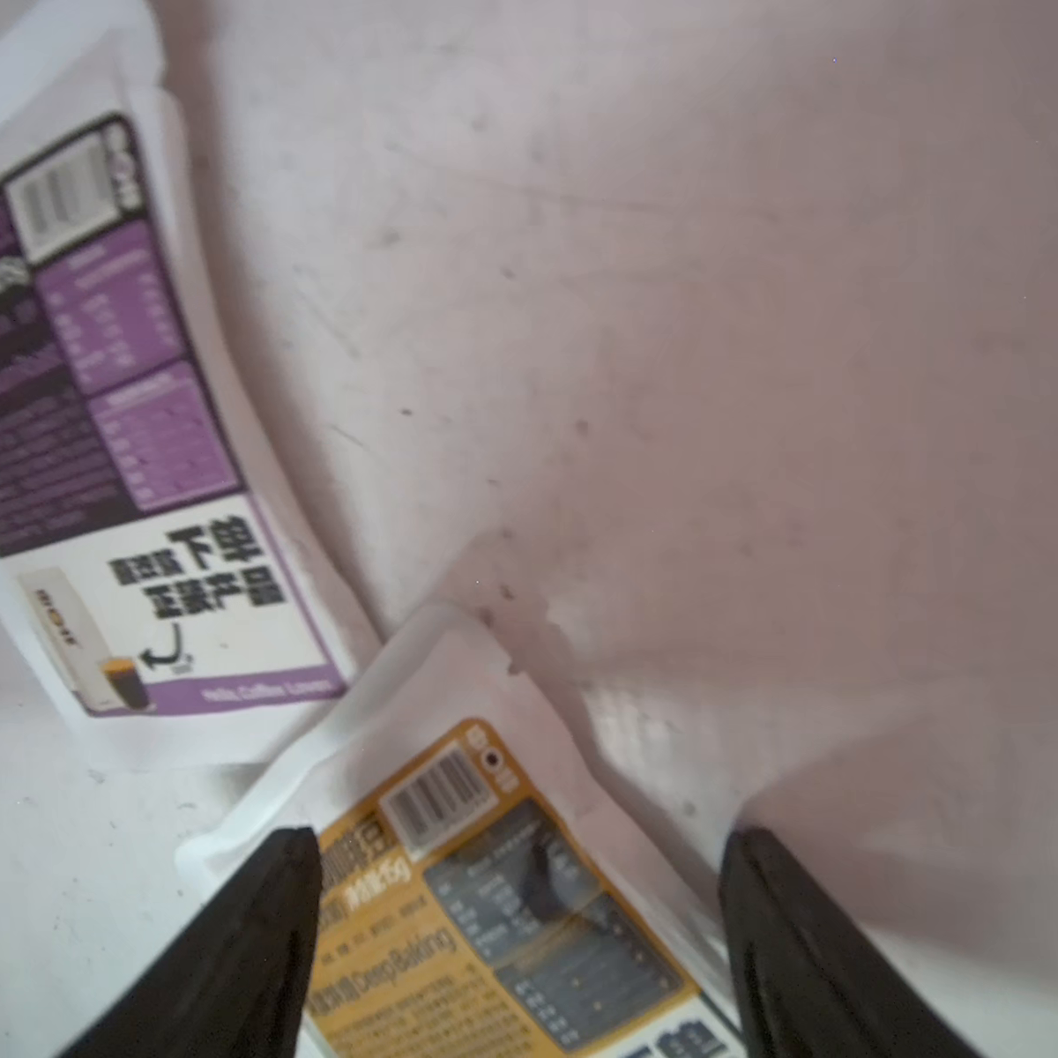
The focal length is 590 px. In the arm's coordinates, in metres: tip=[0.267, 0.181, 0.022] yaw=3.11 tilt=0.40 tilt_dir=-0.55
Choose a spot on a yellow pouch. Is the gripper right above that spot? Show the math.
Yellow pouch: pixel (502, 924)
Where the gripper would land: (558, 824)
Gap right in the picture ≈ -0.009 m
Gap up in the picture ≈ -0.021 m
Picture right, in the arm's axes = (cos(yaw), sin(yaw)) = (cos(3.11), sin(3.11)) = (-1.000, 0.032)
Picture up, in the arm's axes = (-sin(yaw), cos(yaw)) = (-0.032, -1.000)
Move = gap right × picture right + gap up × picture up = -0.009 × (-1.000, 0.032) + (-0.021) × (-0.032, -1.000) = (0.010, 0.021) m
Goal = tip + move = (0.267, 0.181) + (0.010, 0.021) = (0.277, 0.202) m
Length of the move = √(0.010² + 0.021²) = 0.023 m
Lined up (within 0.02 m)? 0.023 ≥ 0.02, so no
